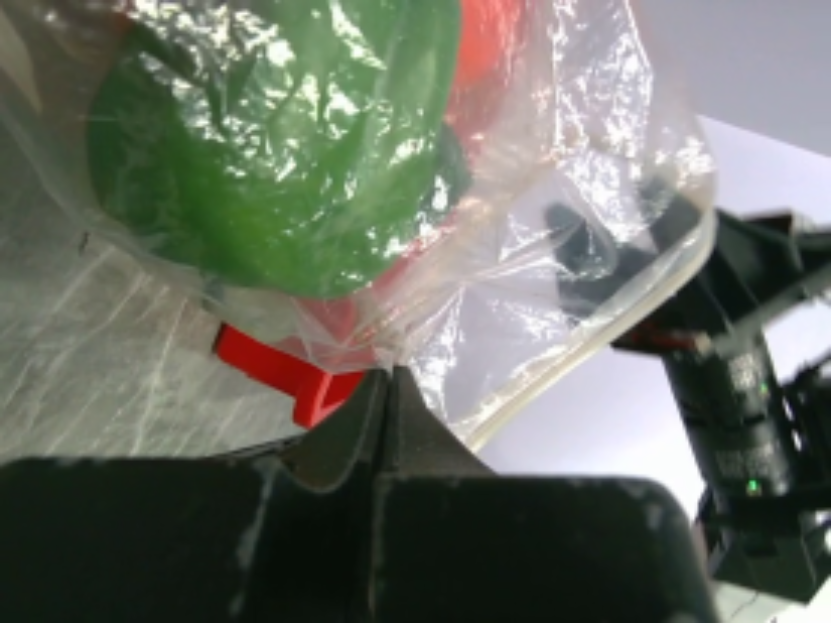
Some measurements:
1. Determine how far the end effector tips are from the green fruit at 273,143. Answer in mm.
75 millimetres
